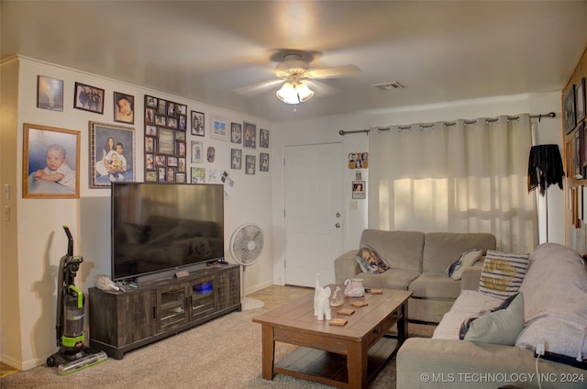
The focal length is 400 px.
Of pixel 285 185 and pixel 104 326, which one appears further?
pixel 285 185

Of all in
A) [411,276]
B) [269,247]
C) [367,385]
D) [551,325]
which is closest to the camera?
[551,325]

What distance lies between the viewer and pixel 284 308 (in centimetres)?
297

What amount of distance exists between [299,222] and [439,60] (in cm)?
309

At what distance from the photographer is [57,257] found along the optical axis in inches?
125

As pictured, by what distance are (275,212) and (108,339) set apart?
2999 mm

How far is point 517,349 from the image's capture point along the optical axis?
171cm

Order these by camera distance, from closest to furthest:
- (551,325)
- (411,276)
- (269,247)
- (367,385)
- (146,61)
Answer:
(551,325) < (367,385) < (146,61) < (411,276) < (269,247)

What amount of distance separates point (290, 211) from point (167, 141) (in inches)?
84.9

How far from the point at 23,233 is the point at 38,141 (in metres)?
0.70

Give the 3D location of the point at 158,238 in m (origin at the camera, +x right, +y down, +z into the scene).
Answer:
(-1.21, 0.39, 3.61)

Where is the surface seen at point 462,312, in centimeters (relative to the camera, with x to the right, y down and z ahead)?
(117, 82, 280)

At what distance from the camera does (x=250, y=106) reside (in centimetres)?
477

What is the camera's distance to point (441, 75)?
3525mm

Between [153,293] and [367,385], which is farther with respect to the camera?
[153,293]

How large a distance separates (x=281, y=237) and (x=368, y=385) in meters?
3.25

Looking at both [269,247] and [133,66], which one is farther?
[269,247]

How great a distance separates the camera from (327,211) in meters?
5.44

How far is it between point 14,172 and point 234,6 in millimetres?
2112

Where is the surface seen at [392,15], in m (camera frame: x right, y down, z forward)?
(0.56, -1.02, 2.30)

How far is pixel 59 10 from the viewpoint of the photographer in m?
2.22

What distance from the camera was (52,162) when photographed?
3.16 metres

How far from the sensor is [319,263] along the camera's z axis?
5.50 m
